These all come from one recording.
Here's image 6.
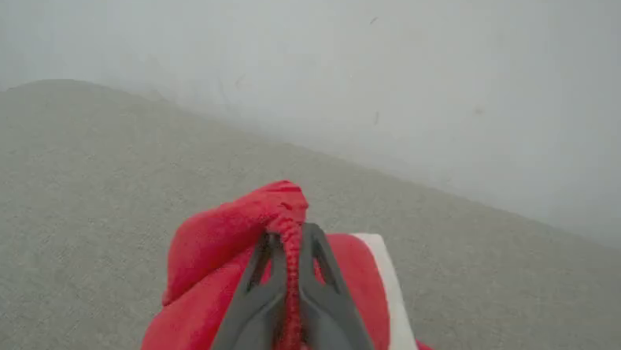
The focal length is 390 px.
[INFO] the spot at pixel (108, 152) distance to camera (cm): 37.0
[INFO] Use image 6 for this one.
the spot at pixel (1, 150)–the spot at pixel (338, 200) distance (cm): 33.5
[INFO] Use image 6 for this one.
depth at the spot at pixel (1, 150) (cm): 36.7
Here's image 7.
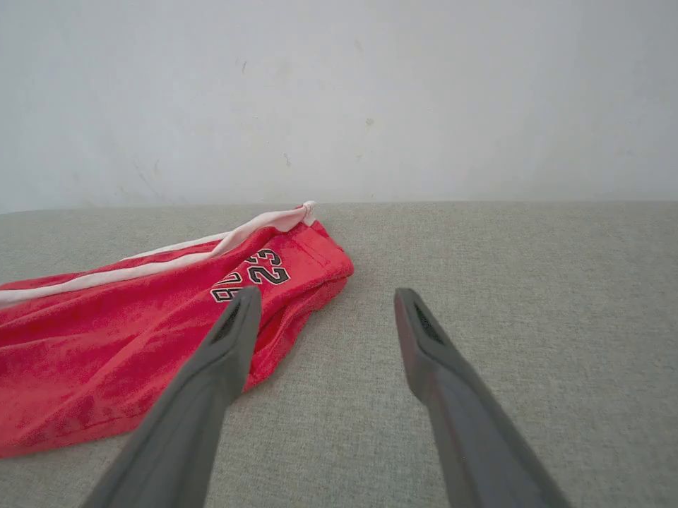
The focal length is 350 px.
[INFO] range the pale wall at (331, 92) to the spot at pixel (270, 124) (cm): 9.7
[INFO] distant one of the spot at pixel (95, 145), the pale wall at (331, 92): spot at pixel (95, 145)
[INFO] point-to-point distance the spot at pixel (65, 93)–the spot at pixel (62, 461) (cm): 53.9
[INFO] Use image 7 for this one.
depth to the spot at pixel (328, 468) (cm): 16.6
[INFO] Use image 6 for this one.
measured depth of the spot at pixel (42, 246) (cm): 28.0
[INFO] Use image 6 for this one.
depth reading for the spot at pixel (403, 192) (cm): 35.5
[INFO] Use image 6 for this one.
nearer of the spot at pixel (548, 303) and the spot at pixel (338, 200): spot at pixel (548, 303)
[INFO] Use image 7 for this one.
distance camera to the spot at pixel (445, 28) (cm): 36.8
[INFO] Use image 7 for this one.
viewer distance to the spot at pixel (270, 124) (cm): 47.3
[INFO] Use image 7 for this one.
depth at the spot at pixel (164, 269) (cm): 25.4
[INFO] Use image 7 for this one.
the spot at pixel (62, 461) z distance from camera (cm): 17.7
